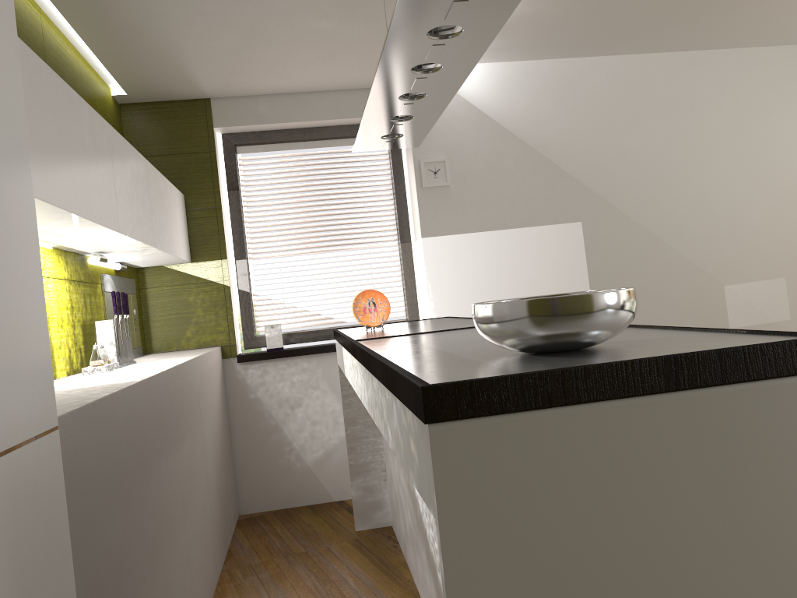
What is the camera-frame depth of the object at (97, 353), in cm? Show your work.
Edges: (95, 343), (95, 366)
Actual span across the line of sight ~ 10.0 cm
Span in pixels = 366 - 343 = 23 px
Focal length ~ 690 px
Depth = focal length * actual span / span in pixels = 690 * 10.0 / 23 = 300.0 cm
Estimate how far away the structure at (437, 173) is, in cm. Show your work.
Edges: (421, 175), (449, 175)
Actual span across the line of sight ~ 18.4 cm
Span in pixels = 449 - 421 = 28 px
Depth = focal length * actual span / span in pixels = 690 * 18.4 / 28 = 453.4 cm
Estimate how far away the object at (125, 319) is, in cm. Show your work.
Edges: (124, 292), (127, 337)
Actual span across the line of sight ~ 21.8 cm
Span in pixels = sqrt((127 - 124)**2 + (337 - 292)**2) = 45 px
Depth = focal length * actual span / span in pixels = 690 * 21.8 / 45 = 334.3 cm
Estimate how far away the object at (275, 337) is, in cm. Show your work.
Edges: (273, 324), (275, 350)
Actual span across the line of sight ~ 16.5 cm
Span in pixels = sqrt((275 - 273)**2 + (350 - 324)**2) = 26 px
Depth = focal length * actual span / span in pixels = 690 * 16.5 / 26 = 437.9 cm
